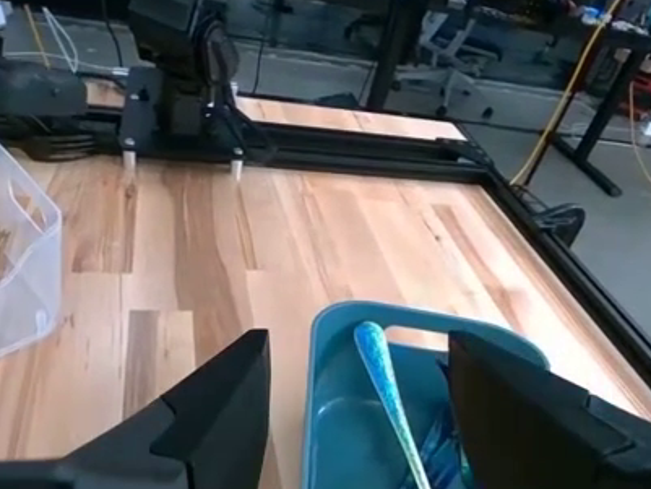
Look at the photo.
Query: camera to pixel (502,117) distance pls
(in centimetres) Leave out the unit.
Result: 343.0
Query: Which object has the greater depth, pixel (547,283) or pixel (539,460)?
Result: pixel (547,283)
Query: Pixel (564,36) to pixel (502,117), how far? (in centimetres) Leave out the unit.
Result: 123.2
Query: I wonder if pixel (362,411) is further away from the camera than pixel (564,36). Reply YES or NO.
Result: NO
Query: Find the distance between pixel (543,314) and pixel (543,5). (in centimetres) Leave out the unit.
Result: 200.5
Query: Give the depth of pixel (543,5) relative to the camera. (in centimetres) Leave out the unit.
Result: 208.9
